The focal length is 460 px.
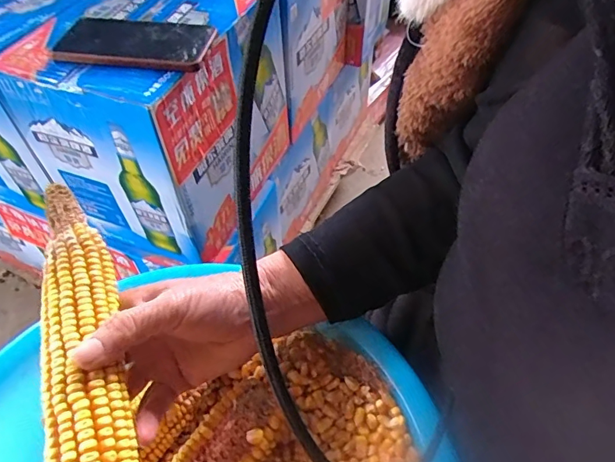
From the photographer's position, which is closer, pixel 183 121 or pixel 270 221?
pixel 183 121

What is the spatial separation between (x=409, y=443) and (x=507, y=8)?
264 millimetres

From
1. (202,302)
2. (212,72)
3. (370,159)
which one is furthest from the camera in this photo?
(370,159)

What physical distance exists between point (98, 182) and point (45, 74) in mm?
136

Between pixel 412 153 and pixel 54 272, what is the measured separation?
0.278m

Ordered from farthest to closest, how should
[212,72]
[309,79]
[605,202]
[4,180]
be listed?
[309,79], [4,180], [212,72], [605,202]

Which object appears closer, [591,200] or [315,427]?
[591,200]

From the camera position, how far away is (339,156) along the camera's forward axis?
3.725 feet

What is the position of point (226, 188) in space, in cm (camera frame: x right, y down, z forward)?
(-10.6, -5.6, 59.8)

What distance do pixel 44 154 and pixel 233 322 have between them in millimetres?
394

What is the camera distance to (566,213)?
161mm

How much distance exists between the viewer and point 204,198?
559 millimetres

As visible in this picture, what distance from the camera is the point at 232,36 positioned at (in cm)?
51.4

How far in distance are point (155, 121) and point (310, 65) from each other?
37.6cm

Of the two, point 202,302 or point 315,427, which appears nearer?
point 202,302

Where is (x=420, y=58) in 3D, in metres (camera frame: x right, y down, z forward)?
(0.069, -0.104, 0.276)

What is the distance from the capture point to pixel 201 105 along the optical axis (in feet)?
1.642

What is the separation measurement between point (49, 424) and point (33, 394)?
11.2 cm

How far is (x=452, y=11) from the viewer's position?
0.234 m

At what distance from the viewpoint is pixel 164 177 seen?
0.490 meters

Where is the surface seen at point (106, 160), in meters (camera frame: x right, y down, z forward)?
(-0.227, -0.079, 0.511)

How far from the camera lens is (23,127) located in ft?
1.709

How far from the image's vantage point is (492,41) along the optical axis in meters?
0.242
